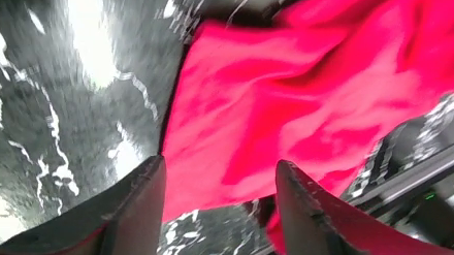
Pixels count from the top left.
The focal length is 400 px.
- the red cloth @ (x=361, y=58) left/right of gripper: right
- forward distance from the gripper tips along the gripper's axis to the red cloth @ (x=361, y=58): 12cm
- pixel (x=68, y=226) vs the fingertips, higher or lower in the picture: lower
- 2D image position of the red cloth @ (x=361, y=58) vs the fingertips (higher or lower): higher
